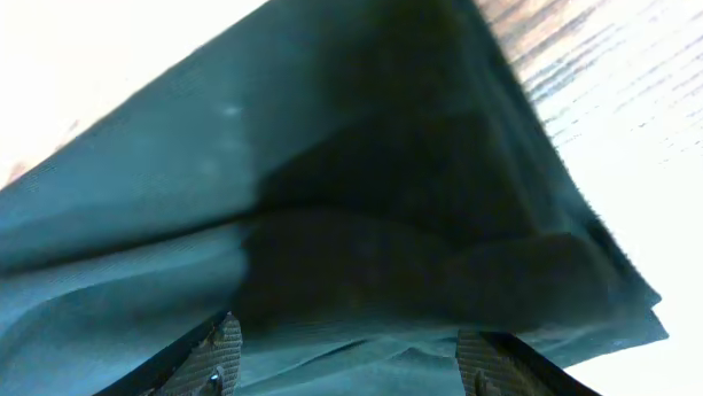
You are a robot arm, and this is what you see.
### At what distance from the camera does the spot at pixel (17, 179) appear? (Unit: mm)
142

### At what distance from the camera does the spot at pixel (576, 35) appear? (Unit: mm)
98

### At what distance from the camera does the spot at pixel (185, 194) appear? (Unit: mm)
135

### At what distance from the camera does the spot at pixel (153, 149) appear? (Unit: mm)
129

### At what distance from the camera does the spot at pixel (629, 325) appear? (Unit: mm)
141

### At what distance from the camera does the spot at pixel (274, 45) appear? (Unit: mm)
109

